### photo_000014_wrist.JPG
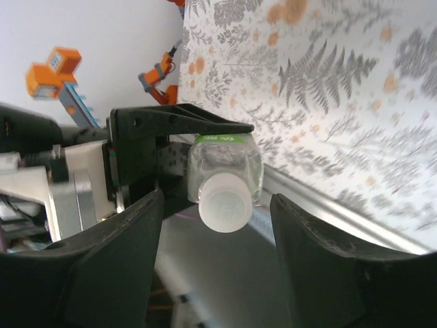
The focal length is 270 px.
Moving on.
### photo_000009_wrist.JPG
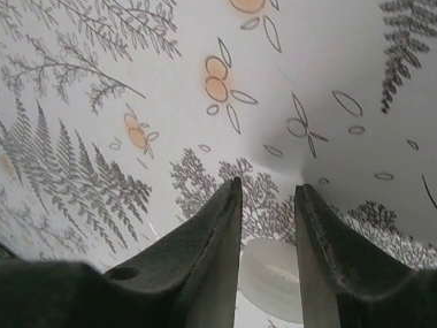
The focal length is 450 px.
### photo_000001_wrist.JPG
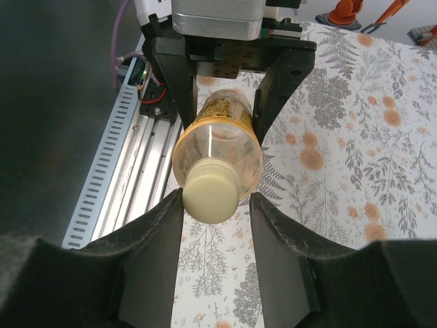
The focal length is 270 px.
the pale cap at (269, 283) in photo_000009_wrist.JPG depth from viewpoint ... 188 millimetres
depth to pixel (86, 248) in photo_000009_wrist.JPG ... 318 millimetres
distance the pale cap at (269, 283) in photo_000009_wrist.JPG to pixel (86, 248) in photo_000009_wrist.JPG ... 169 millimetres
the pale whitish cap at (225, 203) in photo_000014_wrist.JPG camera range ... 156 millimetres
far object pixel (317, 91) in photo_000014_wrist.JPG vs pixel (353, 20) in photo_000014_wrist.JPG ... pixel (317, 91) in photo_000014_wrist.JPG
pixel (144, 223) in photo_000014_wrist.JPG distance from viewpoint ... 111 millimetres
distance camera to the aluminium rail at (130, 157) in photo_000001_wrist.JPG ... 475 millimetres
